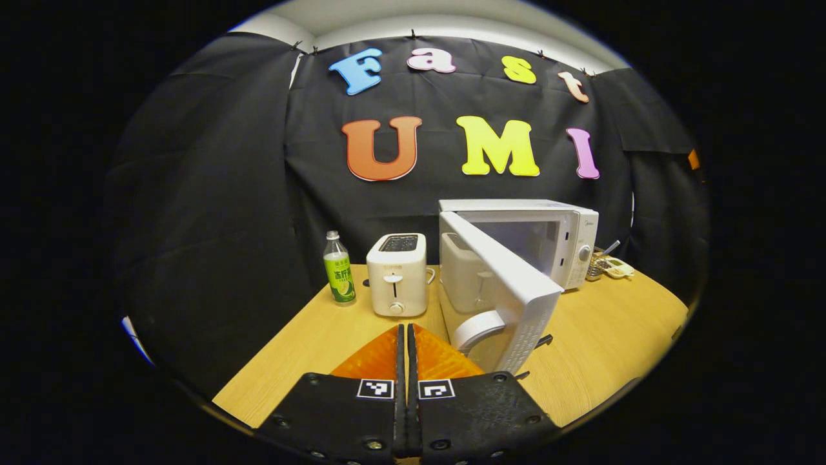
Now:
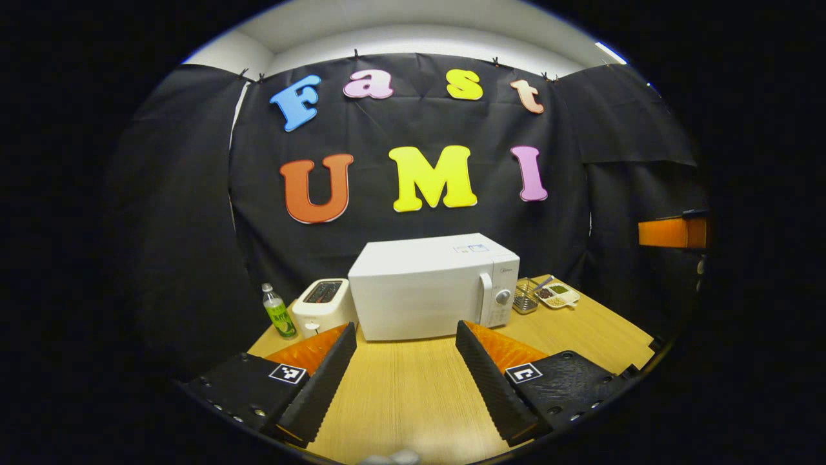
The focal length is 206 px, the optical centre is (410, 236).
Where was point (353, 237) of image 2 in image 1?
[418, 198]
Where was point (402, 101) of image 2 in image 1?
[465, 77]
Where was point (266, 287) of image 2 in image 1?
[331, 234]
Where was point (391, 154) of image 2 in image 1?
[459, 121]
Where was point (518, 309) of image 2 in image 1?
[586, 275]
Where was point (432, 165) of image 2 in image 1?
[498, 135]
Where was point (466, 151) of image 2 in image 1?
[527, 126]
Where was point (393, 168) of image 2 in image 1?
[461, 133]
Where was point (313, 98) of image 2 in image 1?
[376, 67]
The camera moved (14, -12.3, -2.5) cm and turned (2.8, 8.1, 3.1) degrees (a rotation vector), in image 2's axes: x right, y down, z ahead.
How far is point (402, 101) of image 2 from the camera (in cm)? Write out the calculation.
Match in image 1: (465, 77)
Lens distortion: too large to triangulate
Depth ≈ 71.0 cm
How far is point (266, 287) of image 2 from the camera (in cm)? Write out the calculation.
Match in image 1: (331, 234)
Lens distortion: too large to triangulate
Depth ≈ 42.5 cm
